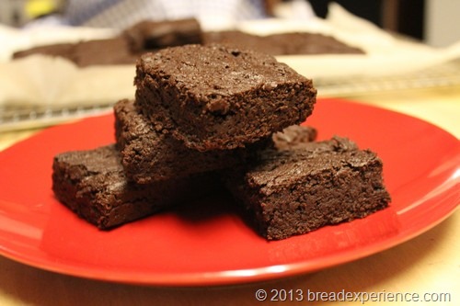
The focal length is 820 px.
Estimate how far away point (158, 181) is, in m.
0.33
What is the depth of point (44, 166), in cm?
37.4
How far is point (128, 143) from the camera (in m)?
0.32
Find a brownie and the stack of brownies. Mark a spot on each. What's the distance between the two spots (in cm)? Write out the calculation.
Brownie: pixel (221, 95), depth ≈ 29.7 cm
Stack of brownies: pixel (221, 147), depth ≈ 30.2 cm
Difference across the image ≈ 1.9 cm
Depth difference = 30.2 − 29.7 = 0.5 cm
Straight-line distance = √(difference across the image² + depth difference²) = √(1.9² + 0.5²) = 2.0 cm
